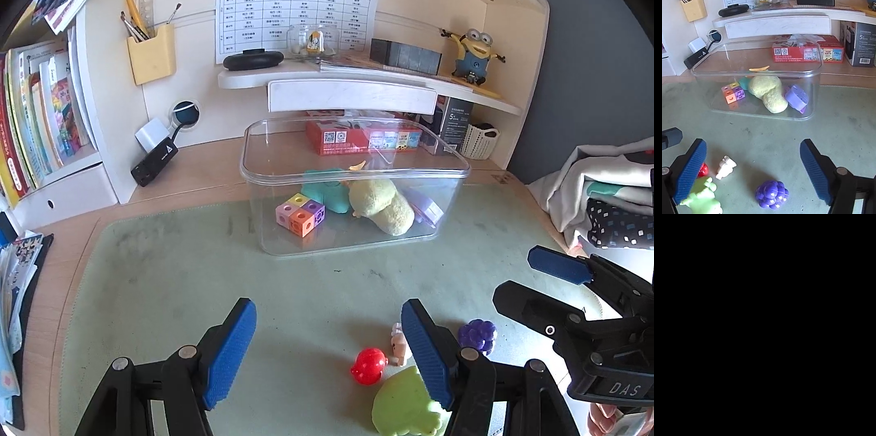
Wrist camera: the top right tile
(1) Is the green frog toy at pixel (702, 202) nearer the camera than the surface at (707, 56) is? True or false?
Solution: True
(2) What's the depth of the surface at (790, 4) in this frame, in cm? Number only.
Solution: 33
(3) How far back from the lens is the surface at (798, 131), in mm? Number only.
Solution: 244
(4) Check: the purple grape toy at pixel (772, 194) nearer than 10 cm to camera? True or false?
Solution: False
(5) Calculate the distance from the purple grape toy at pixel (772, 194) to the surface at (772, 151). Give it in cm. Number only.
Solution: 8
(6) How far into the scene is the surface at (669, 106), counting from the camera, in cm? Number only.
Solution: 34
